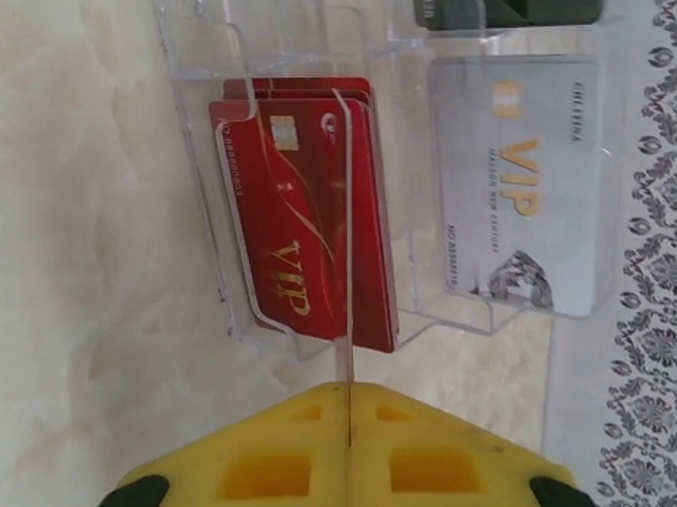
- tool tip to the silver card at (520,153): 0.115 m
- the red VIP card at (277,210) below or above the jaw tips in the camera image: above
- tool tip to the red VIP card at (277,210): 0.096 m
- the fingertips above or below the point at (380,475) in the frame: above
